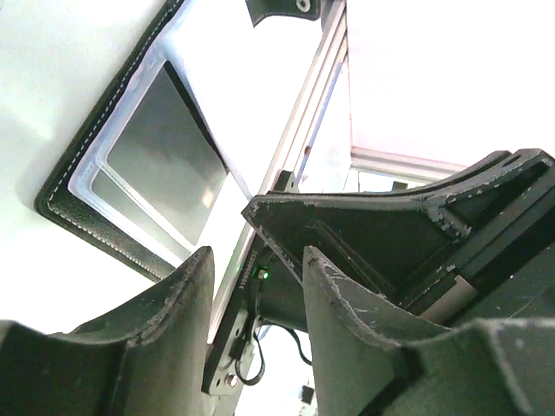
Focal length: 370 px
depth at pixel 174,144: 18 centimeters
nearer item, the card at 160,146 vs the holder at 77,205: the holder
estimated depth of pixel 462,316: 14 centimeters
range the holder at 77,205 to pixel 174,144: 6 centimeters
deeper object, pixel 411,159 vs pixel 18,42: pixel 411,159
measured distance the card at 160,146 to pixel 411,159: 55 centimeters
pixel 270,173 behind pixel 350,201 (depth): 16 centimeters
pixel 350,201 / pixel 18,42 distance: 13 centimeters
